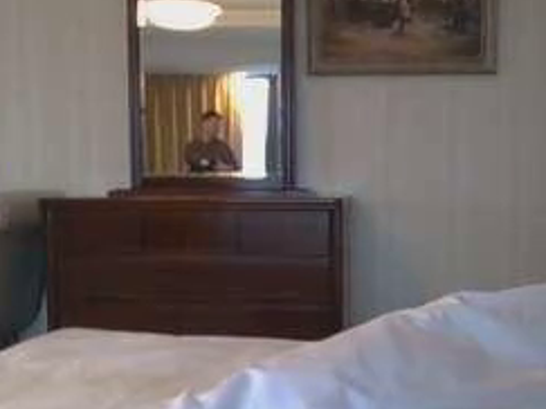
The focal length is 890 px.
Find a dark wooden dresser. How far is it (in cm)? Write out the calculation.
Position in the image: (239, 264)
Endpoints: (48, 265), (342, 265)
Span in pixels = 342 - 48 = 294 px
Physical span ≈ 107.8 cm
Distance from the camera = focal length * physical span / span in pixels = 890 * 107.8 / 294 = 326.3 cm
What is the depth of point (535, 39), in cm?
349.8
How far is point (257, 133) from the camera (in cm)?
356.1
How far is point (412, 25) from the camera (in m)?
3.502
